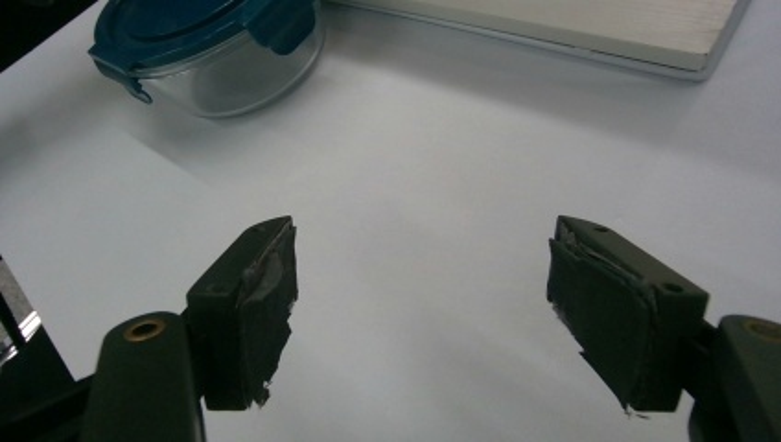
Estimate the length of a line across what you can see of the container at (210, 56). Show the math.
True span ≈ 13.1 cm
Opposite edges: (93, 58), (315, 58)
Span in pixels = 315 - 93 = 222 px
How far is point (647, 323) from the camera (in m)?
0.068
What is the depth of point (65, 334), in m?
0.223
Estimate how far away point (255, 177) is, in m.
0.244
